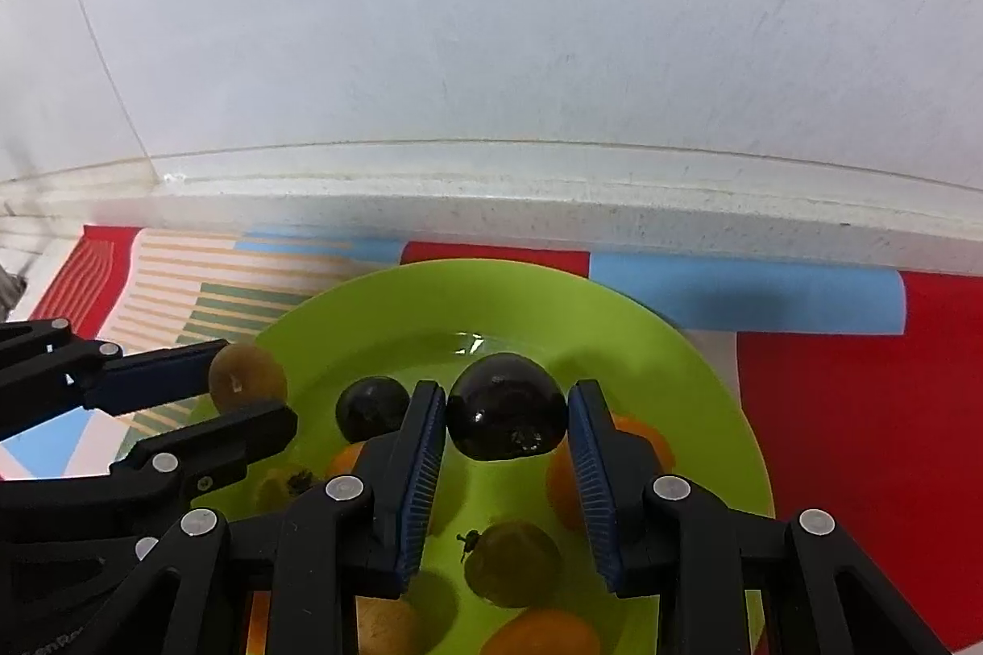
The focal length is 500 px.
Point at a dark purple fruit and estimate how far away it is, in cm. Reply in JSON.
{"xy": [505, 410], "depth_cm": 10.9}
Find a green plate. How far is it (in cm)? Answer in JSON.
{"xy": [411, 323], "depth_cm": 19.9}
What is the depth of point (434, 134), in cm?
20.9
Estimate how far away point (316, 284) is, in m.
0.227
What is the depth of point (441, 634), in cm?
12.1
